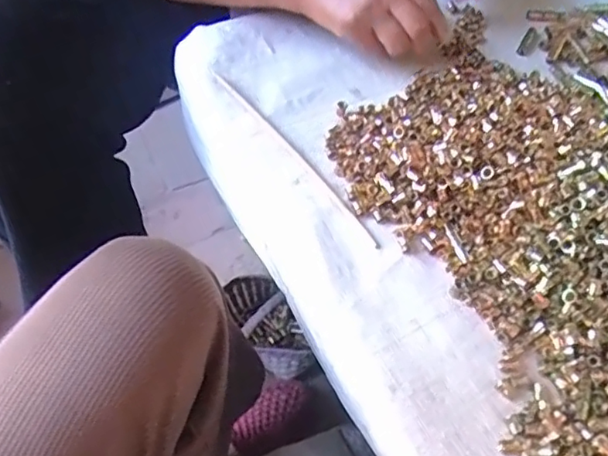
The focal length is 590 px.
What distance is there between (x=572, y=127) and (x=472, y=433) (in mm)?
247

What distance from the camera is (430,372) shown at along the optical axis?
0.377 m

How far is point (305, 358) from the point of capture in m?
0.753

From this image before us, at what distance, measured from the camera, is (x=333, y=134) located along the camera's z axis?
1.619 feet

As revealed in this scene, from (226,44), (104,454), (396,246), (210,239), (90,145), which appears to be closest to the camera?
(104,454)

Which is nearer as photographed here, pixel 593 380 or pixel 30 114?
pixel 593 380

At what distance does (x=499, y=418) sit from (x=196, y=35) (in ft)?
1.383

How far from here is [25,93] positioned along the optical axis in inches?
21.69

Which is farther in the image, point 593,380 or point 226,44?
point 226,44

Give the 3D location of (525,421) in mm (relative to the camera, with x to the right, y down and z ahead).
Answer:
(135, 118, 358)

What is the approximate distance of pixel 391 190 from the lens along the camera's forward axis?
17.72 inches

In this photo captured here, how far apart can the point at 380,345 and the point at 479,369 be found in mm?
65

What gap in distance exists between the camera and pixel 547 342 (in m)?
0.386

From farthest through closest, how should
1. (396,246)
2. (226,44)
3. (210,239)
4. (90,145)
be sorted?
1. (210,239)
2. (90,145)
3. (226,44)
4. (396,246)

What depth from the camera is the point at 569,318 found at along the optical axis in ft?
1.279

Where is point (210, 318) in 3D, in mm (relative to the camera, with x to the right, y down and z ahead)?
(-59, 57, 372)

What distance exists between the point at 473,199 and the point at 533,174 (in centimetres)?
4.6

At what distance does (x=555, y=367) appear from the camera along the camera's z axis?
1.239ft

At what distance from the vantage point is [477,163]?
0.442m

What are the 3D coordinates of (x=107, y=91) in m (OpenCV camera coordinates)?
(-0.201, -0.140, 0.602)

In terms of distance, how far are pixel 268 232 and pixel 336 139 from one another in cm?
10.2

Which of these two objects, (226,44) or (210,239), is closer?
(226,44)

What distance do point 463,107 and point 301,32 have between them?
0.598 feet
